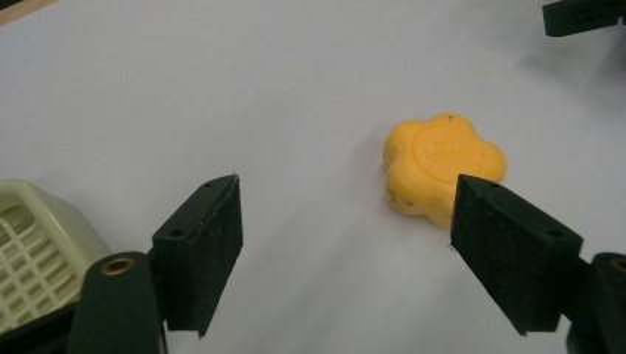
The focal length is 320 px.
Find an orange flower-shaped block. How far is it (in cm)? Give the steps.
Location: (442, 164)
Opposite edges: (393, 209), (474, 128)
Apparent size = sqrt((474 - 393)^2 + (209 - 128)^2) = 115 px
Physical size ≈ 6.3 cm
Depth = focal length * physical size / apparent size = 320 * 6.3 / 115 = 17.5 cm
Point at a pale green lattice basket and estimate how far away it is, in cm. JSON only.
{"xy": [34, 250], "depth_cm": 16.3}
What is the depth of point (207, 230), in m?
0.07
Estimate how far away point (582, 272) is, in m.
0.07
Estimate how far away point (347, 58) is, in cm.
25.3
